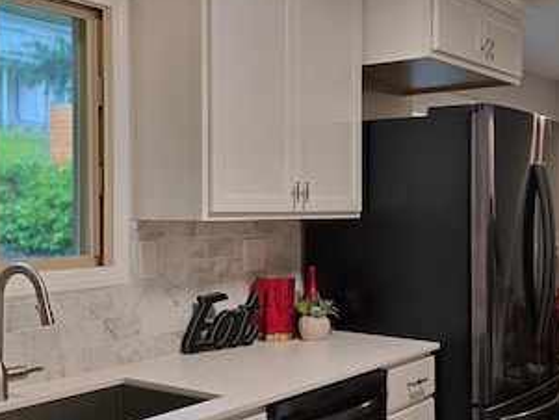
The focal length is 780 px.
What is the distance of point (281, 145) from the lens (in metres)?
2.71

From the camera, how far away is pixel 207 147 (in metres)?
2.44

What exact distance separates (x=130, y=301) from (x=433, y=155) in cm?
124

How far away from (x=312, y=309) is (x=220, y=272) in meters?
0.39

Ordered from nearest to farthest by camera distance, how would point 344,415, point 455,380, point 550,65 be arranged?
point 344,415
point 455,380
point 550,65

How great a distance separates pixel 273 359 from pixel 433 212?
2.70 feet

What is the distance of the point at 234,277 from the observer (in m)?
2.99

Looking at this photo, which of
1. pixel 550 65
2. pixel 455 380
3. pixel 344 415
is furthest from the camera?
pixel 550 65

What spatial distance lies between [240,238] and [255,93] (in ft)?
2.14

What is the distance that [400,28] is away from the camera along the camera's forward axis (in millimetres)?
3046

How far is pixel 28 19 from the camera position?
7.90ft

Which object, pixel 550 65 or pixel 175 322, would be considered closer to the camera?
pixel 175 322

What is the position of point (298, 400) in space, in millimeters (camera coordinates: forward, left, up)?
(2224, -55, -546)

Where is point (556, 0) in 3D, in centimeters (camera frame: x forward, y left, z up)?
(357, -129, 97)

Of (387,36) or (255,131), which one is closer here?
(255,131)

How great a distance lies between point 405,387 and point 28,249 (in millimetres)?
1334

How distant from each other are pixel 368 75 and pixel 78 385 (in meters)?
1.92

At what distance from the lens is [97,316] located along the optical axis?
249 centimetres

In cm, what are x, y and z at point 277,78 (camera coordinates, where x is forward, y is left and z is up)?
(269, 0, 45)

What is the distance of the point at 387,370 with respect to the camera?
2607 millimetres

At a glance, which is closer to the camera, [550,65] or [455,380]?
[455,380]

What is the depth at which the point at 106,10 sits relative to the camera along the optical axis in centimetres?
257

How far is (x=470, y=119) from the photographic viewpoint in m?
2.81
